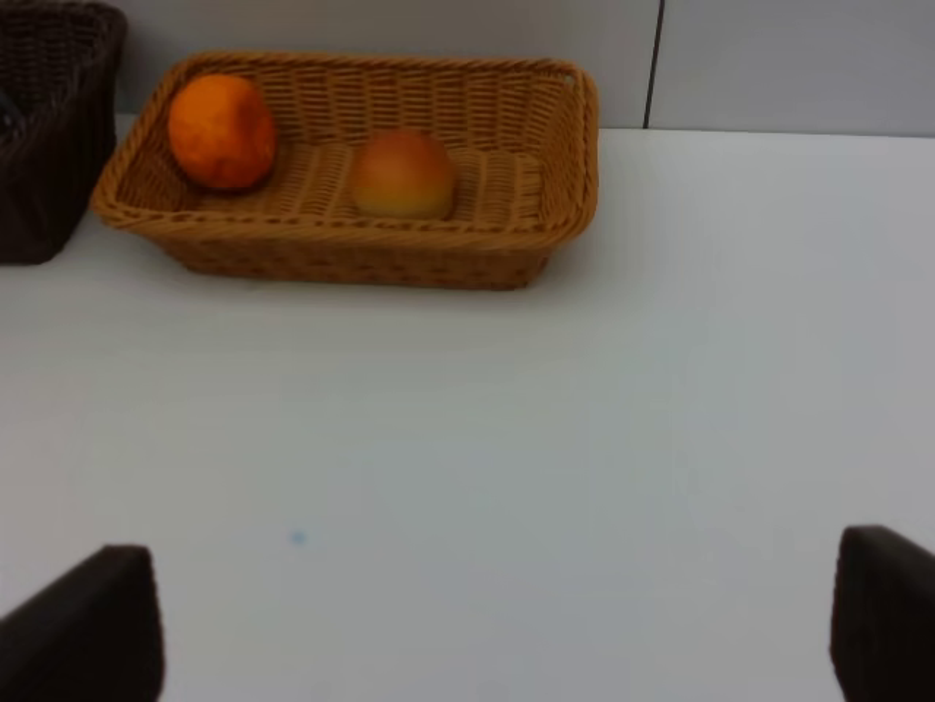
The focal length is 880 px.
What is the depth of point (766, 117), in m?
0.639
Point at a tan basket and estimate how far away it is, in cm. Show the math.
Position in the image: (564, 221)
Edge pixels: (109, 162), (596, 177)
Size in the image = sqrt((596 - 109)**2 + (177 - 162)**2) = 487 px
True size ~ 29.3 cm
Depth = focal length * true size / size in the image = 880 * 29.3 / 487 = 52.9 cm
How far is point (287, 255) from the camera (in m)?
0.520
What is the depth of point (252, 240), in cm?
49.3
